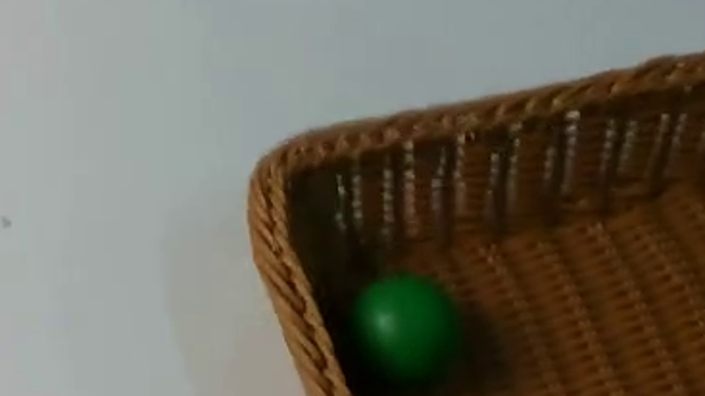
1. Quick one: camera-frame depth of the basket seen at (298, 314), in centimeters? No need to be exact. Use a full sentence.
The camera sees the basket seen at (298, 314) at a depth of 43 centimeters.
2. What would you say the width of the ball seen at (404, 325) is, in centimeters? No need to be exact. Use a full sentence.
The breadth of the ball seen at (404, 325) is about 4 centimeters.
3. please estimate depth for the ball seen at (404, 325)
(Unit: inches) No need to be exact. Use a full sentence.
From the lens, the ball seen at (404, 325) is about 18 inches away.
